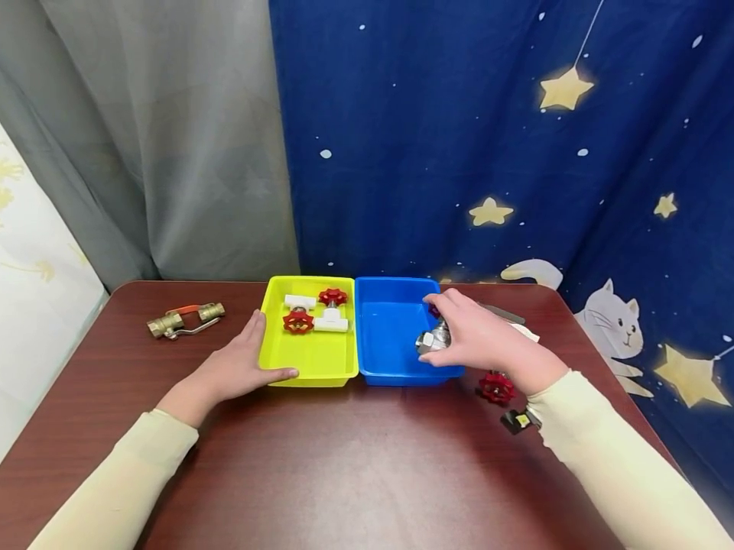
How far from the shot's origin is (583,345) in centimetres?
73.6

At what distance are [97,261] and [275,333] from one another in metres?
0.398

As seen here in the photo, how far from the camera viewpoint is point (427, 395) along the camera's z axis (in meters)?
0.623

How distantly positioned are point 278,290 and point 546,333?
0.554 meters

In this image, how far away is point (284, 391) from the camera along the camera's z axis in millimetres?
610

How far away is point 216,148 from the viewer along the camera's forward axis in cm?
59.4

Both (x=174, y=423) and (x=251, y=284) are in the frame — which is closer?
(x=174, y=423)

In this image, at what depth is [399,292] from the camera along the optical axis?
0.751 meters

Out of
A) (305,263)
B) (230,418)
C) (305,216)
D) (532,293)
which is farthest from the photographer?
(532,293)

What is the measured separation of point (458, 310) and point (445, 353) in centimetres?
6.9

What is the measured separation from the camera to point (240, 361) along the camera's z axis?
541mm

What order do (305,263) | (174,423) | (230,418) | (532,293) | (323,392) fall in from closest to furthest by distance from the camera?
(174,423), (230,418), (323,392), (305,263), (532,293)

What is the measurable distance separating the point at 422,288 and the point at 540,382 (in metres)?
0.352

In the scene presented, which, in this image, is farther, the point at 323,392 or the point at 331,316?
the point at 331,316

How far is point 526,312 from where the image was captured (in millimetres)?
792

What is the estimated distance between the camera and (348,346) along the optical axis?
68.3 cm

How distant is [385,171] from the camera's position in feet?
2.066

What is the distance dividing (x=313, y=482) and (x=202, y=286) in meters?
0.506

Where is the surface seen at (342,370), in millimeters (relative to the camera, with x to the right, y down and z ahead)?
(-43, 188, 641)

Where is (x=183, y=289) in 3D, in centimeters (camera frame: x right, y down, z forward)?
(-40.6, 3.6, 78.4)

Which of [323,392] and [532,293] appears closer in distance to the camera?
[323,392]

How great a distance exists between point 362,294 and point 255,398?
11.27 inches

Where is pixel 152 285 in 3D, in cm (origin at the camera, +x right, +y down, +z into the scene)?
(-47.8, 2.5, 78.4)
